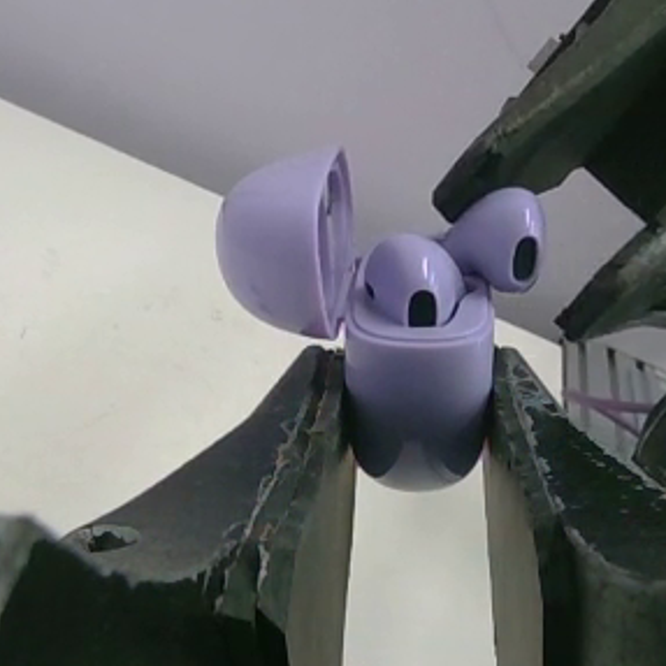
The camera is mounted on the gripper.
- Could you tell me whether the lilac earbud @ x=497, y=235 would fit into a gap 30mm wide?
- Yes
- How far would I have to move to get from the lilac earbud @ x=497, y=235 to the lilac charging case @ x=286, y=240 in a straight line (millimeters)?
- 30mm
